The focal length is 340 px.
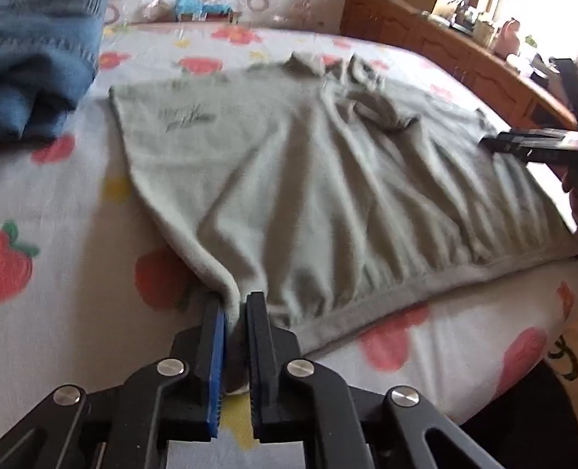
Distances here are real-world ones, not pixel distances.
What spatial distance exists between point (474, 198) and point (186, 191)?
211mm

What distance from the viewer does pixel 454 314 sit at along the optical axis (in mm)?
170

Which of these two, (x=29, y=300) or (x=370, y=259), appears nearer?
(x=29, y=300)

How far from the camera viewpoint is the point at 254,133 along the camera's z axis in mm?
221

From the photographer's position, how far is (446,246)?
0.192 meters

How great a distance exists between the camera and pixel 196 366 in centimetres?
7.8

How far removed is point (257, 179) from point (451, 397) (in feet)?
0.514

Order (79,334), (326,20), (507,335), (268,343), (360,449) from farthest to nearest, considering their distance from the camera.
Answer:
1. (326,20)
2. (507,335)
3. (79,334)
4. (268,343)
5. (360,449)

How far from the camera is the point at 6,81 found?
0.137 meters

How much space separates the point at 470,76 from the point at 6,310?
1.653 meters

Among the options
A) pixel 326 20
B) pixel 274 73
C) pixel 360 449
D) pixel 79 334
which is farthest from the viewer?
pixel 326 20

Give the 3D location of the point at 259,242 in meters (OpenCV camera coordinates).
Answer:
(-0.014, 0.004, 0.160)

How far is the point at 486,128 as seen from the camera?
0.360m

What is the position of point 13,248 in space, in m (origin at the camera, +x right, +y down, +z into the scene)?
(-0.139, 0.009, 0.130)

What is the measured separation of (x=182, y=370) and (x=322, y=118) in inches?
8.59

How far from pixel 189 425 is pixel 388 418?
1.74 inches

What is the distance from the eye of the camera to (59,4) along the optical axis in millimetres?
194

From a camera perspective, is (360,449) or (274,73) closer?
(360,449)

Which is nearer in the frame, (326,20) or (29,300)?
(29,300)

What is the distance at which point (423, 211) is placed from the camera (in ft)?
0.667

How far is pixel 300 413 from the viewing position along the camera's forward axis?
0.228ft

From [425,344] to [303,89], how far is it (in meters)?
0.231

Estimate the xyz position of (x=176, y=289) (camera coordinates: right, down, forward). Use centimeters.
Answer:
(-5.0, 2.5, 14.3)
